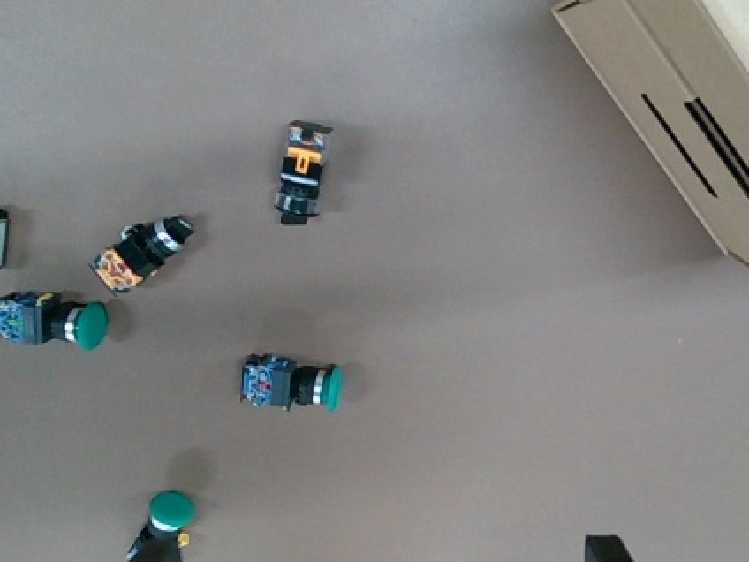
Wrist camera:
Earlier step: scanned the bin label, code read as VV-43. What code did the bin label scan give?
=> VV-43
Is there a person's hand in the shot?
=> No, no hand visible.
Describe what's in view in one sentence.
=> Several small pushbutton-style switches, some with green caps, are scattered on a plain grey-brown surface, with part of a cardboard box in the upper right corner.
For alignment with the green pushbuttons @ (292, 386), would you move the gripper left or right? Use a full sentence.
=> Aligning the TCP with the green pushbuttons @ (292, 386) requires a shift to the left.
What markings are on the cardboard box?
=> It has dark, straight slots or lines running along its side.
